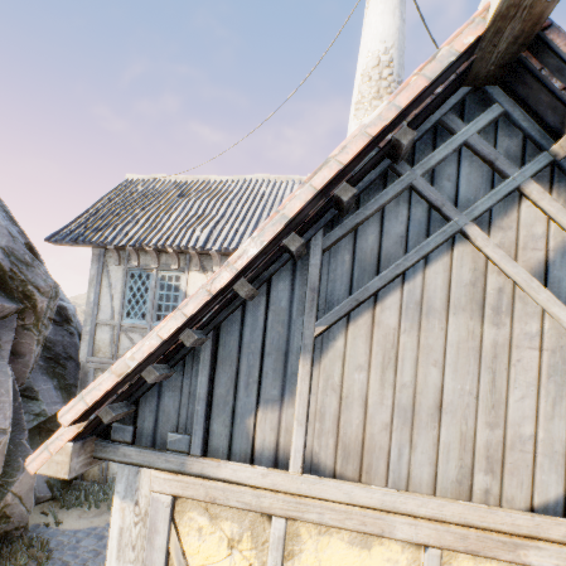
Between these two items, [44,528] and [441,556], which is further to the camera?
[44,528]

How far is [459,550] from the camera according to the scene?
222 cm

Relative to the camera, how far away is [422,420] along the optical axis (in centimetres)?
242

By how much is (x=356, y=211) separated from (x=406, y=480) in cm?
165

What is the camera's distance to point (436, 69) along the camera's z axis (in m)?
2.21

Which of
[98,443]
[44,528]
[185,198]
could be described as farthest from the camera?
[185,198]

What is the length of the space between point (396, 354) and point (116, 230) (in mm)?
8831

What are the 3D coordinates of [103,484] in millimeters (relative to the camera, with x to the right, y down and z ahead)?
(-4224, 4762, 8719)

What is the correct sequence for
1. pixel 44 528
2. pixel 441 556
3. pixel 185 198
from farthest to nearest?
pixel 185 198 → pixel 44 528 → pixel 441 556

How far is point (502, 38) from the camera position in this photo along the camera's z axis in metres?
2.27

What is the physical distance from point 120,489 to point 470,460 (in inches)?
85.8

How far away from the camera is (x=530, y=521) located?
2.24 m

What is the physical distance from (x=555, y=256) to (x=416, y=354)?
0.93 m

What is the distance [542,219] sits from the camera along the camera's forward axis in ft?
8.33

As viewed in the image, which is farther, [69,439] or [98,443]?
[98,443]

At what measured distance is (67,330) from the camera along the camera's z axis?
31.6 ft

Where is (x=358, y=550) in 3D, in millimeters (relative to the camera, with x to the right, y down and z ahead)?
(436, 1568, 2304)

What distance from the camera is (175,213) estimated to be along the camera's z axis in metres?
10.5

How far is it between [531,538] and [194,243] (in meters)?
7.78

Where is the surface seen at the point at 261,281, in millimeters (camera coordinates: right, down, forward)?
(-149, 0, 2598)

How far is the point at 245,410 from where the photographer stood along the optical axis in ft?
8.26

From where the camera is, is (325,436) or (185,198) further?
(185,198)

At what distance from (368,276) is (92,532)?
7583 mm
